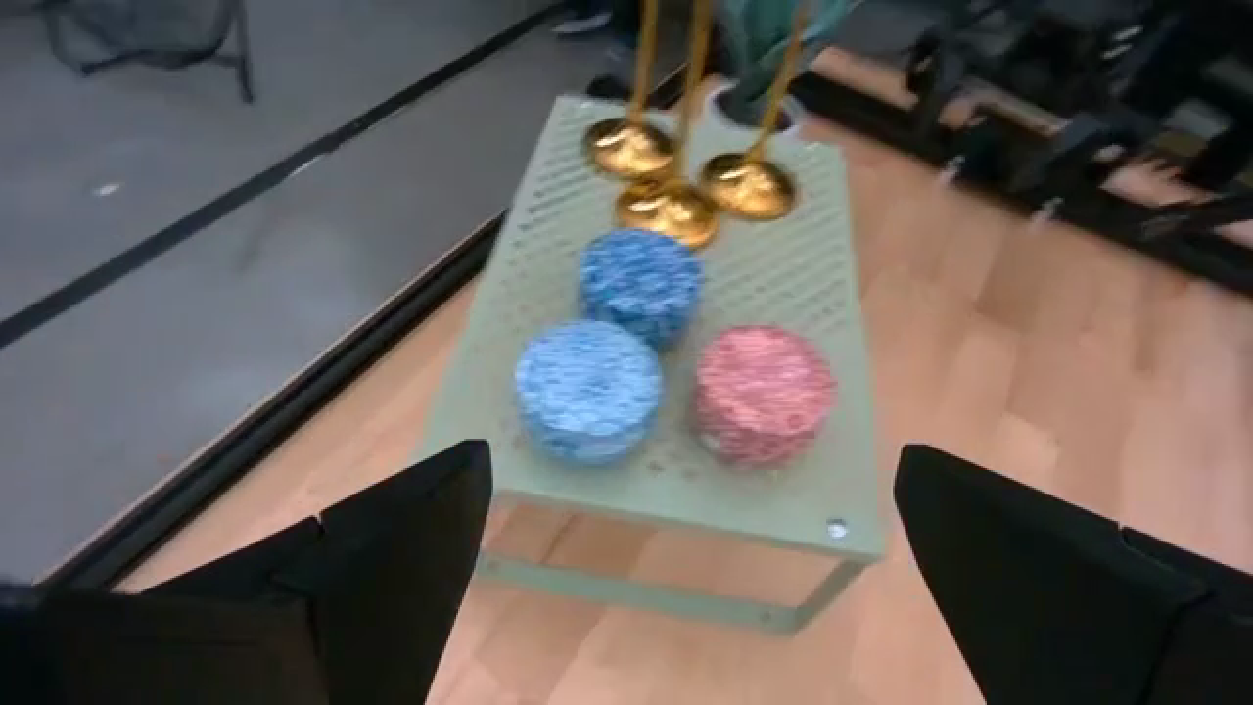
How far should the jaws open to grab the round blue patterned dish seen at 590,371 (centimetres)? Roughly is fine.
6 centimetres
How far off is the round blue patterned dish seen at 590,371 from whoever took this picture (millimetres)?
280 millimetres
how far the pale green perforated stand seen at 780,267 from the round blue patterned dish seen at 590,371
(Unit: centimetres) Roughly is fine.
17 centimetres
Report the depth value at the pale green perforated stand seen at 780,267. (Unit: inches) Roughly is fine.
16 inches
